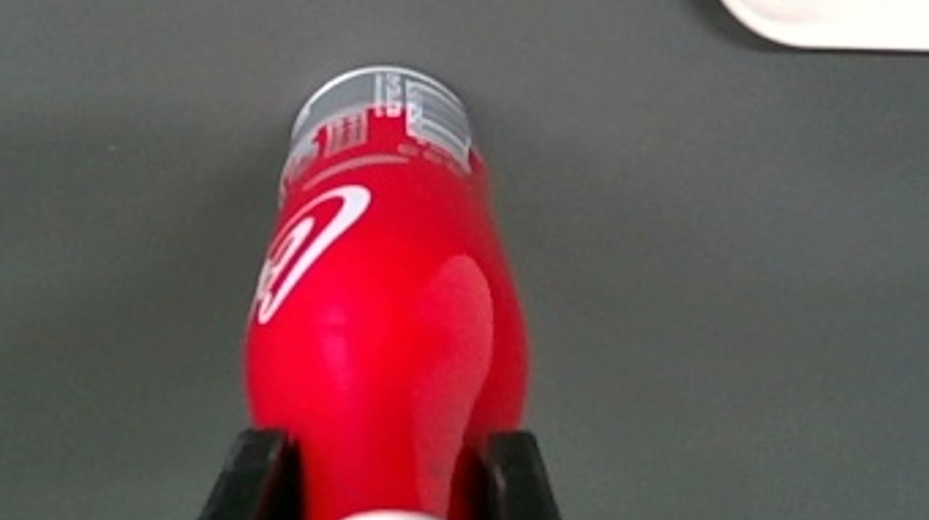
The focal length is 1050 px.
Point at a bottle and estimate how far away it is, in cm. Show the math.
Location: (385, 322)
Edges: (257, 423), (516, 423)
Size in the image = 516 − 257 = 259 px
Actual size ≈ 4.4 cm
Distance from the camera = focal length × actual size / size in the image = 1050 × 4.4 / 259 = 17.8 cm
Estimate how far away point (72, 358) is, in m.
0.305
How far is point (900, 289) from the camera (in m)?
0.333
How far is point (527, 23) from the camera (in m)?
0.289
